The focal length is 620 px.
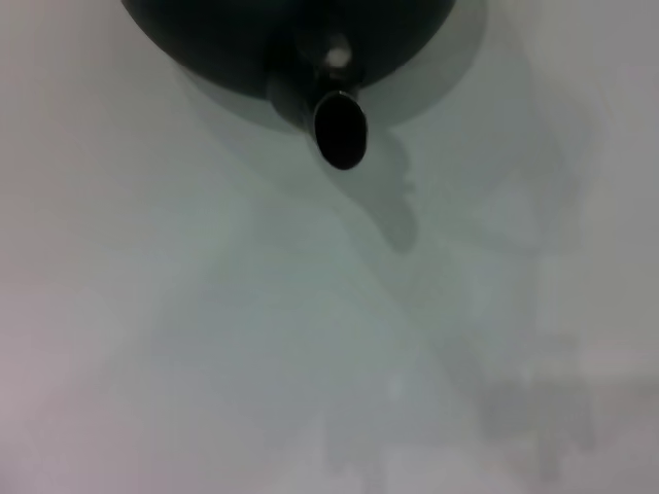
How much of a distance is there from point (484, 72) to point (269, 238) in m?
0.111

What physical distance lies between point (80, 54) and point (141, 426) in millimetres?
138

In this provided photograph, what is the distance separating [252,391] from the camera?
0.211m

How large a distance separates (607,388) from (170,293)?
0.519ft

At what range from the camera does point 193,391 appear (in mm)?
209

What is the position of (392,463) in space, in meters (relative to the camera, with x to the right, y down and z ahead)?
(0.019, 0.072, 0.210)

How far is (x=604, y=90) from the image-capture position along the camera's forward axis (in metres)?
0.256

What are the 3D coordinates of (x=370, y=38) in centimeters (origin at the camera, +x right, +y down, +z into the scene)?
(1.0, -6.5, 19.4)

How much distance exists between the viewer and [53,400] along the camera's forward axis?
0.666 ft

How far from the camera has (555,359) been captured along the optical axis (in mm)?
225

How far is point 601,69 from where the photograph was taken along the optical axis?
258mm

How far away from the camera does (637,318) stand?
9.17 inches

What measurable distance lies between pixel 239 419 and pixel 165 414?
2.4cm

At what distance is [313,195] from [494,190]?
0.229 ft

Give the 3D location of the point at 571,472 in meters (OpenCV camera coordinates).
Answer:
(0.081, 0.077, 0.216)

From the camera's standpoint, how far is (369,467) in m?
0.209

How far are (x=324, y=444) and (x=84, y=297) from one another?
0.311ft

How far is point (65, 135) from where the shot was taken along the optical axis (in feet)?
0.744
